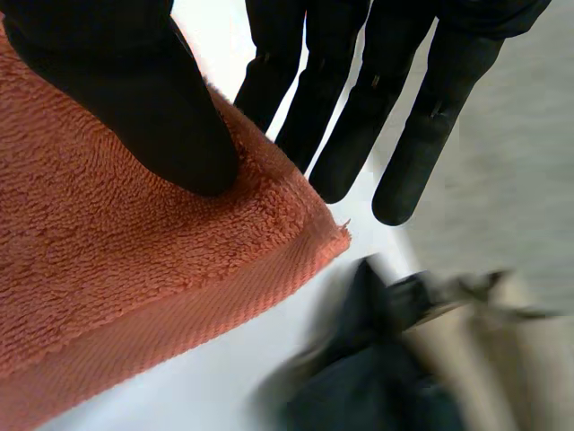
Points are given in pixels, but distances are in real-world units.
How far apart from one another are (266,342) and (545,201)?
1.531 feet

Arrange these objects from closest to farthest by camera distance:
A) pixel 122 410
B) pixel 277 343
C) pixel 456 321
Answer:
pixel 122 410 < pixel 456 321 < pixel 277 343

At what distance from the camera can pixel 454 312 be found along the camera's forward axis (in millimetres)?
201

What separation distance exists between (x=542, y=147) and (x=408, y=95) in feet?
0.650

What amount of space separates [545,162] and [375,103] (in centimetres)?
48.9

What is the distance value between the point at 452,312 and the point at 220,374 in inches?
5.48

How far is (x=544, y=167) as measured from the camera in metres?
0.485

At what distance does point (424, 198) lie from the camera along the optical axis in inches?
22.66

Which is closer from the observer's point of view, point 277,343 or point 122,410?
point 122,410

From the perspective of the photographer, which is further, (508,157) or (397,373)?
(508,157)

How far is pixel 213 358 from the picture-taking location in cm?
20.7

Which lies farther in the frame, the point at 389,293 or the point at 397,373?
the point at 389,293

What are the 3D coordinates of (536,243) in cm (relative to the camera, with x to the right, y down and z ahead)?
(37.0, 4.6, 51.2)

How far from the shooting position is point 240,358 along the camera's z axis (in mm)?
222

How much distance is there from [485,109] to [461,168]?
9.0 cm

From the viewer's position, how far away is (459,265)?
0.572 metres

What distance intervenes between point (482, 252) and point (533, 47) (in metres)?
0.295

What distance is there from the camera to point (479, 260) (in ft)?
1.825

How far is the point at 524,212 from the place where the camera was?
51.0 cm

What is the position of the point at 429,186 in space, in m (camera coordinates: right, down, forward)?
(0.234, -0.042, 0.567)

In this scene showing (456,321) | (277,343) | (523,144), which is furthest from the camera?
(523,144)

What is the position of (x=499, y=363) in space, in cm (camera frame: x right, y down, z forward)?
(11.6, 8.1, 18.9)

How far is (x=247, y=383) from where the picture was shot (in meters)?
0.219
